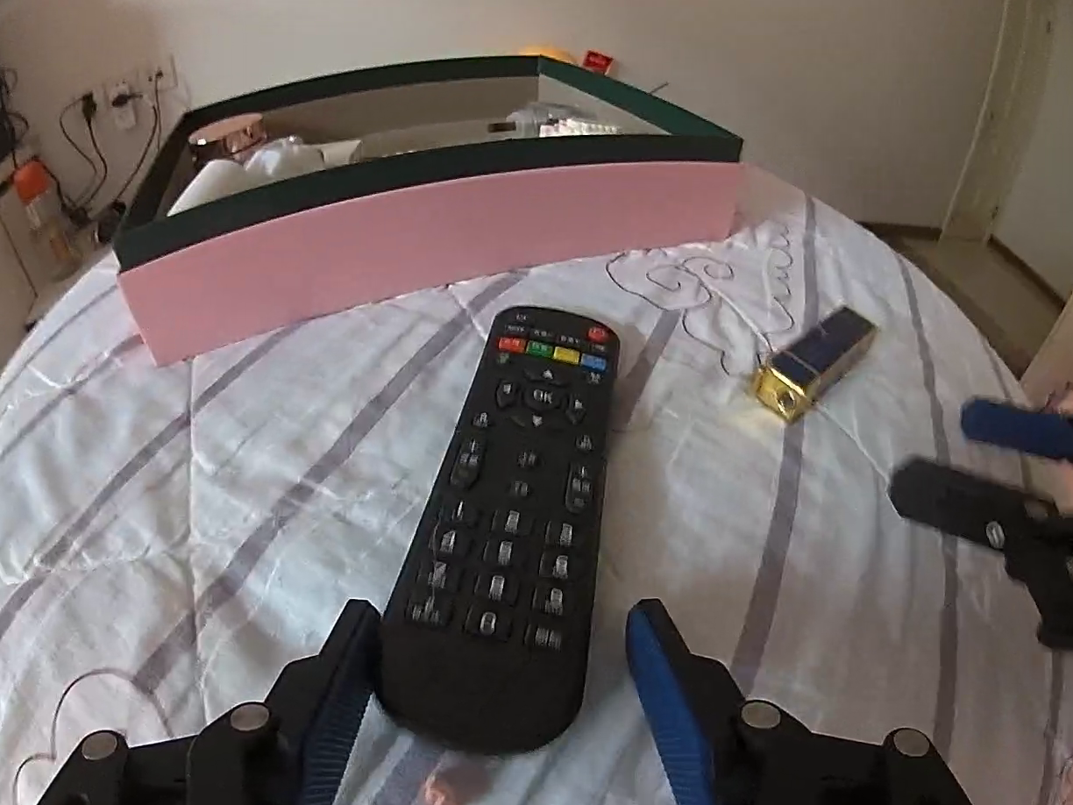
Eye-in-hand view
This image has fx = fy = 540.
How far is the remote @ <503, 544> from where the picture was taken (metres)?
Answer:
0.120
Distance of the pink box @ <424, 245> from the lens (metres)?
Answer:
0.194
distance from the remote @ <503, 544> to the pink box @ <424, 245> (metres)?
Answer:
0.130
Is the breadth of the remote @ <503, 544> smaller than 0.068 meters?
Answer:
yep
